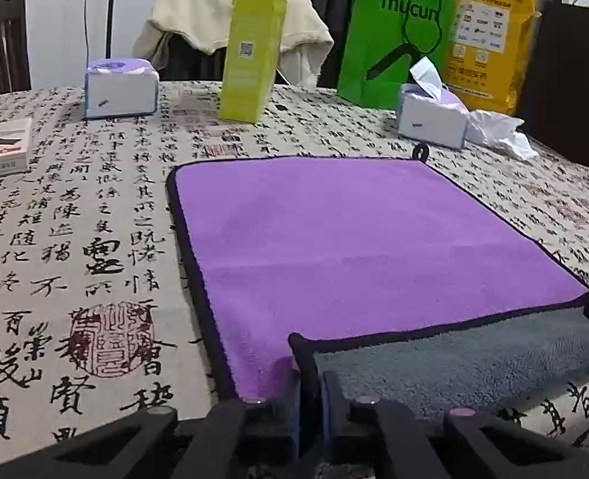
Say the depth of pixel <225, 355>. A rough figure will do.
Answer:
Roughly 0.19 m.
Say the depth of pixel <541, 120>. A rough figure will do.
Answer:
Roughly 0.80 m.
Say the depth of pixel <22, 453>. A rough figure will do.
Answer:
Roughly 0.13 m.
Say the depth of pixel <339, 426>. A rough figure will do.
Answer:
Roughly 0.09 m.
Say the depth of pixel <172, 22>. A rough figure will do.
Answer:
Roughly 1.25 m.
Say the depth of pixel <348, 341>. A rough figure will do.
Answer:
Roughly 0.19 m.
